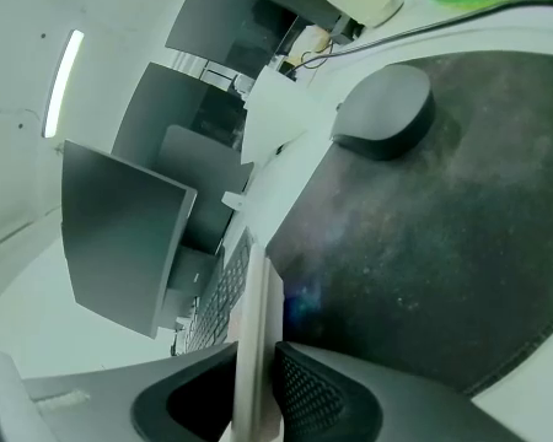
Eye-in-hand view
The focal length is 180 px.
Give me the range from the camera to the spot at <138, 355>.
Answer:
about 104.8 cm
What's farther from the viewpoint: the calculator at <257, 324> or the spot at <175, 113>?
Answer:
the spot at <175, 113>
If you measured from the camera, how much farther would the spot at <221, 162> be than the spot at <329, 104>?
Answer:
about 21.6 cm
For the log: distance between the spot at <221, 162> and the calculator at <257, 324>?
Answer:
about 44.0 cm
How far are the spot at <412, 290> and the spot at <422, 262> from each other?
Answer:
about 1.4 cm
